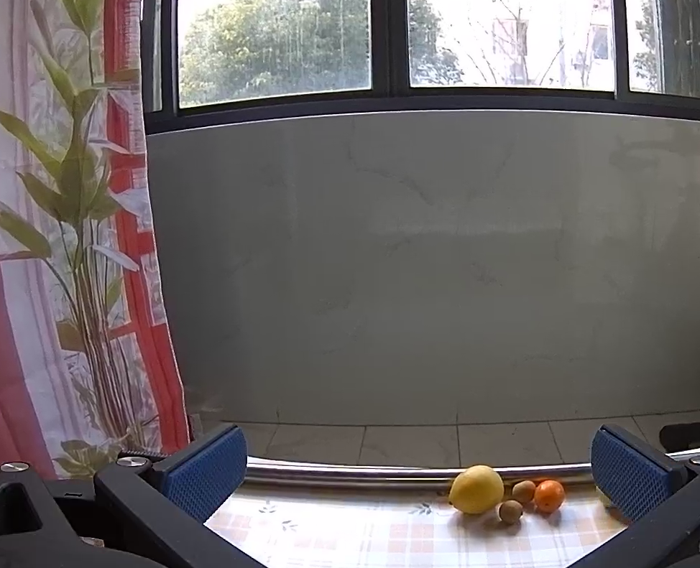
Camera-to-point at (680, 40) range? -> 4.6 ft
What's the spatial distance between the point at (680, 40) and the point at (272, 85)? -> 4.5 ft
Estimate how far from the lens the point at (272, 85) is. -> 5.4 ft
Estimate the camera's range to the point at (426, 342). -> 5.3 ft
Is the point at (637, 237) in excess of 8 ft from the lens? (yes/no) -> No
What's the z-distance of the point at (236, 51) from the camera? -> 5.4 ft
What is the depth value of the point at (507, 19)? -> 4.8 ft
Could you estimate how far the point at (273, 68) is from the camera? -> 5.4 ft
